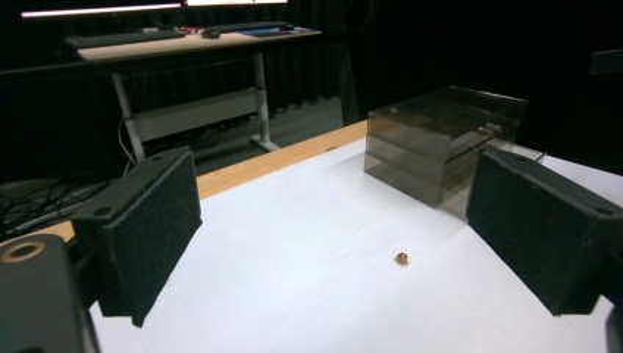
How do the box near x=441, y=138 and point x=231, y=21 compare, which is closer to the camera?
The box near x=441, y=138.
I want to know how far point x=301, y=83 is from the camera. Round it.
275 cm.
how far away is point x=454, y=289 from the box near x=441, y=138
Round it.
18 cm.
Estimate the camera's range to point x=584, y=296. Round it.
7 cm.
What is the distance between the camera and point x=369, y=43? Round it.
151 cm.
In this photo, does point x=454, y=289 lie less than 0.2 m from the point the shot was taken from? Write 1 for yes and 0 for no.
0
